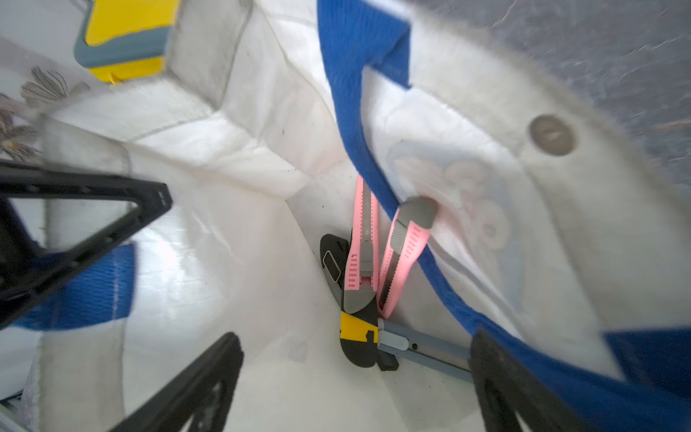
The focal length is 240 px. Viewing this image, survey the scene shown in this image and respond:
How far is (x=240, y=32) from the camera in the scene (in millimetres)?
116

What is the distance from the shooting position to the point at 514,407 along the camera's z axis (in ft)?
0.247

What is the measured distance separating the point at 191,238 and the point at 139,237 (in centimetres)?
2.6

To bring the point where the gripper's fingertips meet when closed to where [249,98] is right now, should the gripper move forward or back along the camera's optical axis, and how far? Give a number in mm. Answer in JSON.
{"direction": "forward", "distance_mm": 39}

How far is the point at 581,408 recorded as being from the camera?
9.6 centimetres

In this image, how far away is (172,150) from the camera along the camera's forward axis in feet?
0.458

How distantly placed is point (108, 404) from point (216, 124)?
146 millimetres

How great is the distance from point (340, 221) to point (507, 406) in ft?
0.785

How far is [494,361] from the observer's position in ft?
0.276

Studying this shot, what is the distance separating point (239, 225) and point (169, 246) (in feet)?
0.175

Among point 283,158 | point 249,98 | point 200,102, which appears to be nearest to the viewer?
point 200,102

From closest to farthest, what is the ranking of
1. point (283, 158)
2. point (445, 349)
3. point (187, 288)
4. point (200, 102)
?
point (200, 102) → point (187, 288) → point (283, 158) → point (445, 349)

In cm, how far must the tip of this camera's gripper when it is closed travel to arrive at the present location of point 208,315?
12.1

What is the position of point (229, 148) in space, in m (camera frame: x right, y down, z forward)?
(-0.076, -0.036, 0.153)

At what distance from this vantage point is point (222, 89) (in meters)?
0.119

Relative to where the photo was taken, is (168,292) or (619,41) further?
(619,41)

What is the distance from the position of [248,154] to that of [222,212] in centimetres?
4.8

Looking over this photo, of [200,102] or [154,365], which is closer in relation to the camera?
[200,102]

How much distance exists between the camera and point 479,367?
9.5 cm

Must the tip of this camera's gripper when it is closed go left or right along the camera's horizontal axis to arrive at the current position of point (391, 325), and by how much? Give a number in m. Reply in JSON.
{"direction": "right", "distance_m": 0.044}

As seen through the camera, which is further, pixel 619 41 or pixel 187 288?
pixel 619 41

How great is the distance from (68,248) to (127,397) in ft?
0.263

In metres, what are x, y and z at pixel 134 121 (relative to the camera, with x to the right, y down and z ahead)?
(-0.102, -0.039, 0.115)

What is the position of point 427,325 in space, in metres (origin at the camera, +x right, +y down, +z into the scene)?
(0.083, 0.116, 0.262)

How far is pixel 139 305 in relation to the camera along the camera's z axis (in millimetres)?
142

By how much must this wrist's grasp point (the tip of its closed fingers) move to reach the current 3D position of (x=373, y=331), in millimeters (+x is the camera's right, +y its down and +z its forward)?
(22, 57, 138)

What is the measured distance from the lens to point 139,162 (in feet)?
0.442
